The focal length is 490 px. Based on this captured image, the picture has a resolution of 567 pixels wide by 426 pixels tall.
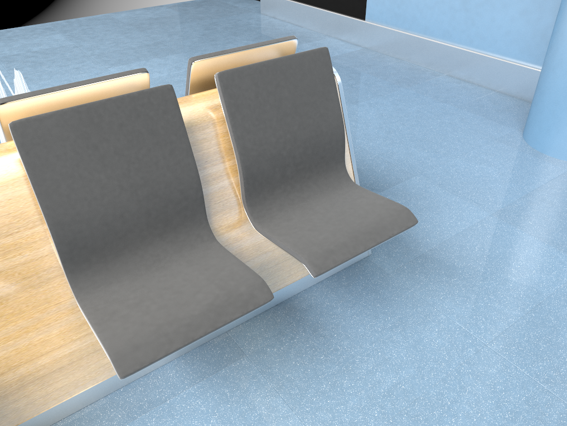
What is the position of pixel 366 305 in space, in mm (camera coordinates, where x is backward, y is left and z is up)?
(-2004, -337, -373)

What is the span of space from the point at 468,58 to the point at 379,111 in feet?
3.39

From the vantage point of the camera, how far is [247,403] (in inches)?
64.6

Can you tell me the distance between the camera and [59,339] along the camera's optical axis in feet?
5.12

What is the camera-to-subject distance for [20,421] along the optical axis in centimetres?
153

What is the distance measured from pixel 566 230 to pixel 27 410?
2399 millimetres

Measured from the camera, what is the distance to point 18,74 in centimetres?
255

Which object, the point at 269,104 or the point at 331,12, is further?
the point at 331,12

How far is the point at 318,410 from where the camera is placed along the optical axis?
1.61 meters

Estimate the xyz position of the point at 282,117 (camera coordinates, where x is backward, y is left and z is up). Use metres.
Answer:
(-1.82, 0.00, 0.35)

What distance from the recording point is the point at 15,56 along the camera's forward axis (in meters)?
4.78

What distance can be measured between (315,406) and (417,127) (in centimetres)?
228

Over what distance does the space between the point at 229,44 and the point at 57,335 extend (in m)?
4.06

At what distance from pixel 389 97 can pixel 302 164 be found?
2151mm

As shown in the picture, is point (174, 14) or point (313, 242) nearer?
point (313, 242)

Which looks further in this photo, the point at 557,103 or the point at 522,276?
the point at 557,103

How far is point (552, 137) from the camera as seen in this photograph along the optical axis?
2.96 m

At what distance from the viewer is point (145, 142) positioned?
1552mm

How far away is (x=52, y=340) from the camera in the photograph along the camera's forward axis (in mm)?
1548

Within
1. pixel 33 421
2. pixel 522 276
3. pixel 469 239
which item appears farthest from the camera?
pixel 469 239

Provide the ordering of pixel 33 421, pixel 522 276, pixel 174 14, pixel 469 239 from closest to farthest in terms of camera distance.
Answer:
pixel 33 421, pixel 522 276, pixel 469 239, pixel 174 14

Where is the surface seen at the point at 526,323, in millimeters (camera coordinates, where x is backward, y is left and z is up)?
(-1914, -938, -427)

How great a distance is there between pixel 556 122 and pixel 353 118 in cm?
126
